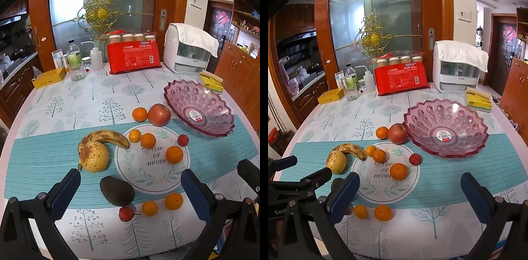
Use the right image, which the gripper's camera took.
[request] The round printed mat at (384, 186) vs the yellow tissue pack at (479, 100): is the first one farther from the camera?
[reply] no
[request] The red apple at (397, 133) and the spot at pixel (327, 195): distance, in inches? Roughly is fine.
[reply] I get 11 inches.
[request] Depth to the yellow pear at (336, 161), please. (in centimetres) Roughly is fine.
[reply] 31 centimetres, roughly.
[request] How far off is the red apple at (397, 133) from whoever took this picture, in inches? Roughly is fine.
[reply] Close to 14 inches.
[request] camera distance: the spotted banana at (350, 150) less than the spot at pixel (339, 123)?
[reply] yes
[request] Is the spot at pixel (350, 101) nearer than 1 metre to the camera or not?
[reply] yes
